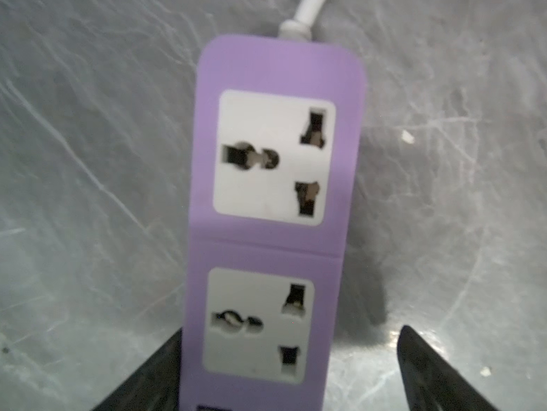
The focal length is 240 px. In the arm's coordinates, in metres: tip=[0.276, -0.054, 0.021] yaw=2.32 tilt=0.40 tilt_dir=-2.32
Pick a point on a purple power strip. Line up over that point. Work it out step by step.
Purple power strip: pixel (233, 240)
Where the gripper would land: (300, 338)
Gap right in the picture ≈ -0.019 m
Gap up in the picture ≈ 0.043 m
Picture right, in the arm's axes = (cos(yaw), sin(yaw)) = (cos(2.32), sin(2.32)) = (-0.681, 0.732)
Picture up, in the arm's axes = (-sin(yaw), cos(yaw)) = (-0.732, -0.681)
Move = gap right × picture right + gap up × picture up = -0.019 × (-0.681, 0.732) + 0.043 × (-0.732, -0.681) = (-0.019, -0.043) m
New position = tip + move = (0.276, -0.054) + (-0.019, -0.043) = (0.257, -0.097) m
Distance to move = √((-0.019)² + (-0.043)²) = 0.047 m
Already lined up (within 0.02 m)? 0.047 ≥ 0.02, so no
